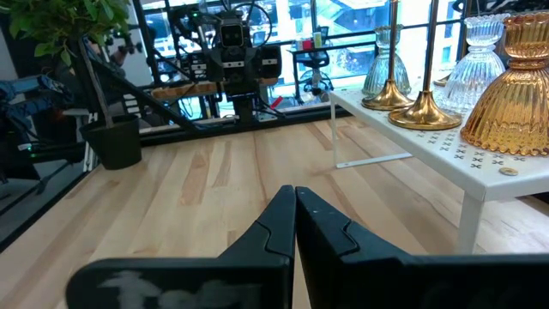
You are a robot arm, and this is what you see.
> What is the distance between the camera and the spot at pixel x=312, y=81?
345.4 cm.
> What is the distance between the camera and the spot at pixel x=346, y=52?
344.9 cm.
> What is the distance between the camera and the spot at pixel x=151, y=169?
59.4 cm.
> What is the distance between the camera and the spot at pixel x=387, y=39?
38.0 cm.
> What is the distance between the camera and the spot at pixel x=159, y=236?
37.6 cm.
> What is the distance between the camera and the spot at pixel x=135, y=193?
49.8 cm.
